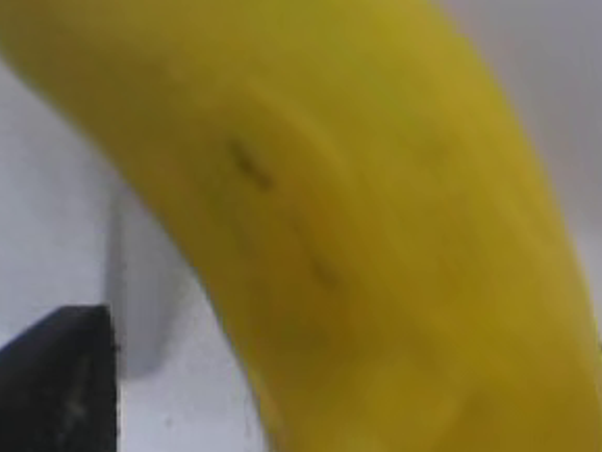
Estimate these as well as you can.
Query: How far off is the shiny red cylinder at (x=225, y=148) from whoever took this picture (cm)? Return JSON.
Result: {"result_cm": null}
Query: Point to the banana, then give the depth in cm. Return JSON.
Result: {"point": [325, 219], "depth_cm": 9.9}
